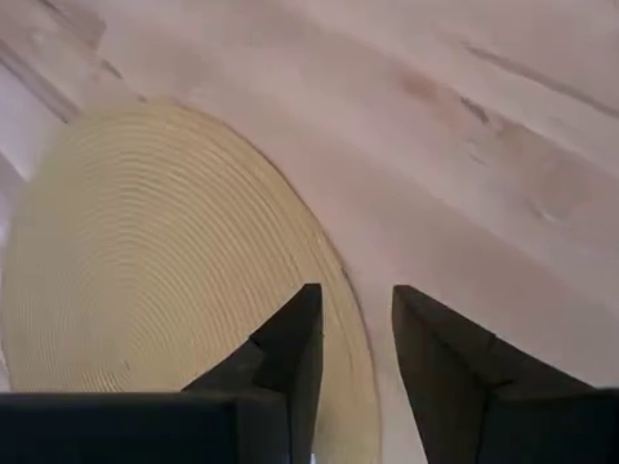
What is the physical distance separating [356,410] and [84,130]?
10.87 inches

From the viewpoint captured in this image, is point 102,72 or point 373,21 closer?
point 373,21

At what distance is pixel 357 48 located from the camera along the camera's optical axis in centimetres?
20.7

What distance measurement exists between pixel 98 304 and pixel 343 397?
0.681 ft

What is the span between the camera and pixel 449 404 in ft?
0.238

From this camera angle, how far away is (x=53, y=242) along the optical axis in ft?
1.146

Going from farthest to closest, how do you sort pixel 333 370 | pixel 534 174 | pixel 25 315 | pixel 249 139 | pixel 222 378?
pixel 25 315, pixel 249 139, pixel 333 370, pixel 534 174, pixel 222 378

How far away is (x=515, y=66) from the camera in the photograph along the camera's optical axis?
172 mm

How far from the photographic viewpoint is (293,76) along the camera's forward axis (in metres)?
0.226

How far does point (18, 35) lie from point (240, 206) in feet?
0.905

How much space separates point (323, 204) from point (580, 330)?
5.07 inches

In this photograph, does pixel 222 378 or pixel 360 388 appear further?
pixel 360 388

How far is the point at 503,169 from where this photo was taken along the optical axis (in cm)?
17.7

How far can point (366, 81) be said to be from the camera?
0.674 ft

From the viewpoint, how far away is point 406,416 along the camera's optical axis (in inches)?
8.02

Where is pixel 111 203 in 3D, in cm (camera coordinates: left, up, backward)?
(14.3, 2.1, -30.9)

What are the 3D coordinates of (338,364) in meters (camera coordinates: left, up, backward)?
(-0.015, -0.069, -0.221)
